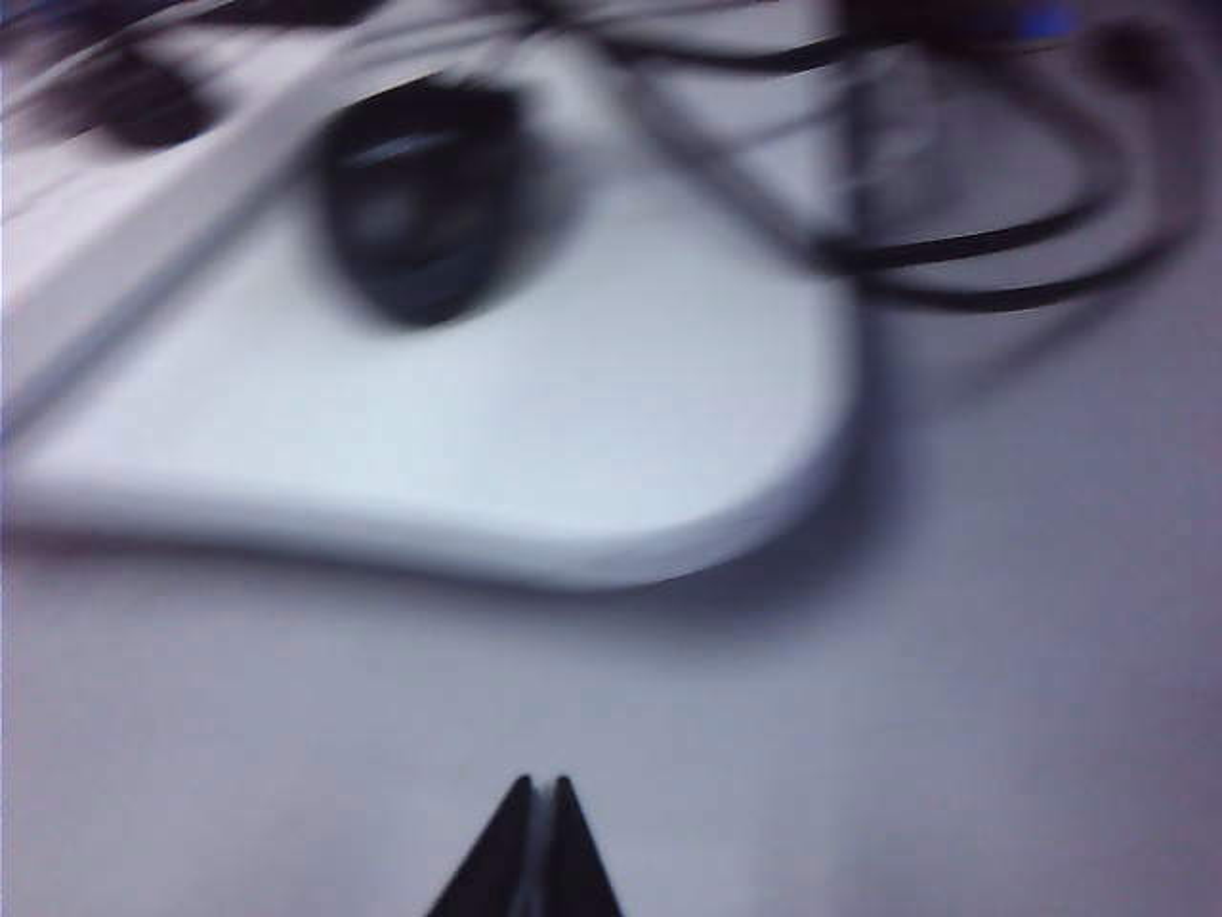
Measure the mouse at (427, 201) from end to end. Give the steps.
Actual size ~ 5.8 cm
Opposite edges: (321, 229), (530, 175)
Size in pixels = sqrt((530 - 321)**2 + (229 - 175)**2) = 216 px
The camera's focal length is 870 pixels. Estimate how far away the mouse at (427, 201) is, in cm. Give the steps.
Distance = focal length * actual size / size in pixels = 870 * 5.8 / 216 = 23.4 cm
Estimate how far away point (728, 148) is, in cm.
26.9
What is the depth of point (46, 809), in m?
0.197
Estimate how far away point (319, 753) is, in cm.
19.9
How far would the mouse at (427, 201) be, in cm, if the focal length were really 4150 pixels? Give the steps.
Distance = focal length * actual size / size in pixels = 4150 * 5.8 / 216 = 111.4 cm
